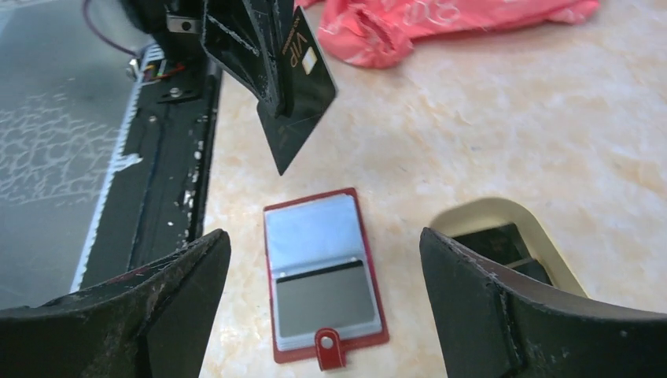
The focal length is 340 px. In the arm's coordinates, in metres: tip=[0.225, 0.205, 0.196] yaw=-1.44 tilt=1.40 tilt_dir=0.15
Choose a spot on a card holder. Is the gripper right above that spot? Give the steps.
Card holder: pixel (327, 315)
Where the gripper would land: (355, 314)
Gap right in the image ≈ -0.025 m
Gap up in the image ≈ 0.000 m
Image right, in the arm's axes = (cos(yaw), sin(yaw)) = (cos(-1.44), sin(-1.44)) = (0.130, -0.991)
Image up, in the arm's axes = (-sin(yaw), cos(yaw)) = (0.991, 0.130)
Move = gap right × image right + gap up × image up = -0.025 × (0.130, -0.991) + 0.000 × (0.991, 0.130) = (-0.003, 0.025) m
New position = tip + move = (0.225, 0.205) + (-0.003, 0.025) = (0.222, 0.230) m
Length of the move = √((-0.003)² + 0.025²) = 0.025 m
Lined up (within 0.02 m)? 0.025 ≥ 0.02, so no
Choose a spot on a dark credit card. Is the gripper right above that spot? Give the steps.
Dark credit card: pixel (309, 84)
Where the gripper would land: (355, 314)
Gap right in the image ≈ -0.006 m
Gap up in the image ≈ 0.076 m
Image right, in the arm's axes = (cos(yaw), sin(yaw)) = (cos(-1.44), sin(-1.44)) = (0.130, -0.991)
Image up, in the arm's axes = (-sin(yaw), cos(yaw)) = (0.991, 0.130)
Move = gap right × image right + gap up × image up = -0.006 × (0.130, -0.991) + 0.076 × (0.991, 0.130) = (0.075, 0.016) m
New position = tip + move = (0.225, 0.205) + (0.075, 0.016) = (0.300, 0.221) m
Length of the move = √(0.075² + 0.016²) = 0.077 m
Lined up (within 0.02 m)? 0.077 ≥ 0.02, so no
